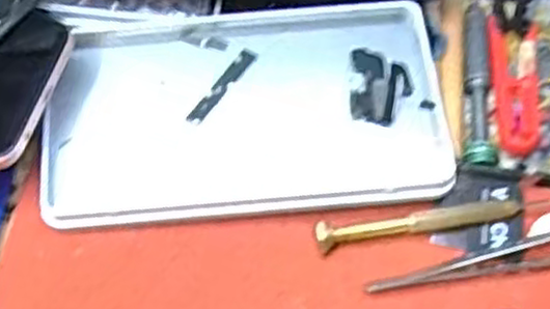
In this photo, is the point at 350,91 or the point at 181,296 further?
the point at 350,91

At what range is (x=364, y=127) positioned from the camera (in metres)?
0.37

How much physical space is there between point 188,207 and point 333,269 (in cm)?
7.1

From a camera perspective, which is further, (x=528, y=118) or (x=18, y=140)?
(x=528, y=118)

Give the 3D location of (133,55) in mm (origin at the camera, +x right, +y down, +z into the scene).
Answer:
(-69, -48, 381)

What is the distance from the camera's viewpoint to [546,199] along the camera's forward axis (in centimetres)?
36.3

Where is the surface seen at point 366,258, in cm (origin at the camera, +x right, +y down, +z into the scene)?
(4.0, 4.6, 34.1)

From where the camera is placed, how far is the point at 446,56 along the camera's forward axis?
389 mm

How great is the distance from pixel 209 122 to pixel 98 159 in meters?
0.05

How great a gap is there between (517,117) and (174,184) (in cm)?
16.6

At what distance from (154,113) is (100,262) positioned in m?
0.07

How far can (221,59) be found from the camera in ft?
1.26

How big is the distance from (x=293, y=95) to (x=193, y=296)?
107mm

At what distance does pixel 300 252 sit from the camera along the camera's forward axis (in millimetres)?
345

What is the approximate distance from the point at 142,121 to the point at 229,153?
0.144 feet

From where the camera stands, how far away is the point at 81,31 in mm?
371

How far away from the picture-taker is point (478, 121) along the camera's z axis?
0.38 metres

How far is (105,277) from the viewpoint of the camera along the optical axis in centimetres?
33.7

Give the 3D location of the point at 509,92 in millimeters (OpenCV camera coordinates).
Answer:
(114, -30, 385)

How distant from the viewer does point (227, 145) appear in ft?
1.20

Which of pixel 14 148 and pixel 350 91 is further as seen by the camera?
pixel 350 91
